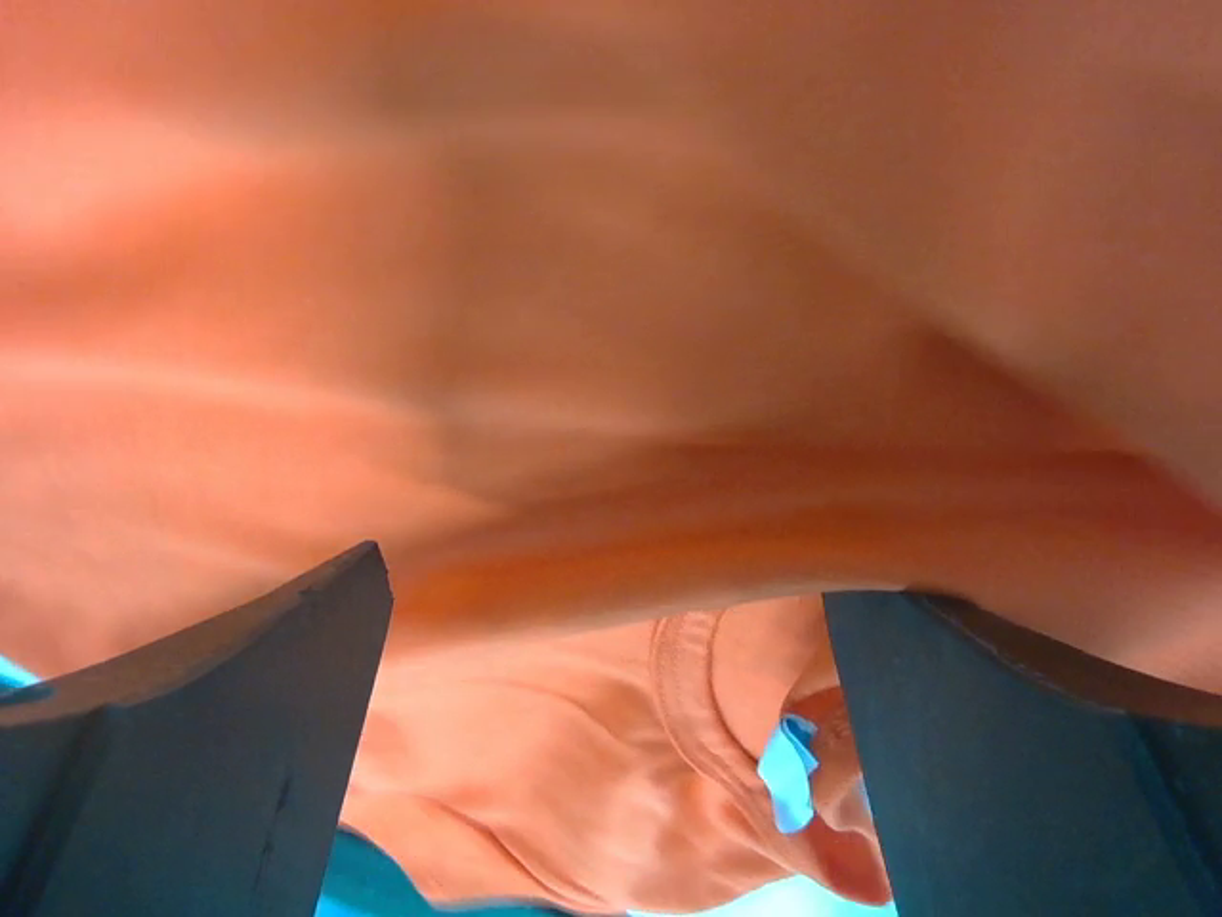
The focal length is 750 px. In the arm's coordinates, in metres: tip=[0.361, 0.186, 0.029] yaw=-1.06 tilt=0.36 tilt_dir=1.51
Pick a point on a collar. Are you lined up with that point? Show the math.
Collar: pixel (697, 700)
Going straight down, the gripper lands at: (606, 556)
Error right in the image: about 0.022 m
Error up in the image: about -0.045 m
Image right, in the arm's axes = (cos(yaw), sin(yaw)) = (cos(-1.06), sin(-1.06)) = (0.489, -0.872)
Image up, in the arm's axes = (-sin(yaw), cos(yaw)) = (0.872, 0.489)
Move = error right * image right + error up * image up = 0.022 * (0.489, -0.872) + (-0.045) * (0.872, 0.489) = (-0.028, -0.041) m
Goal = tip + move = (0.361, 0.186) + (-0.028, -0.041) = (0.333, 0.145) m
Length of the move = sqrt((-0.028)^2 + (-0.041)^2) = 0.050 m
Lined up (within 0.02 m)? 0.050 >= 0.02, so no
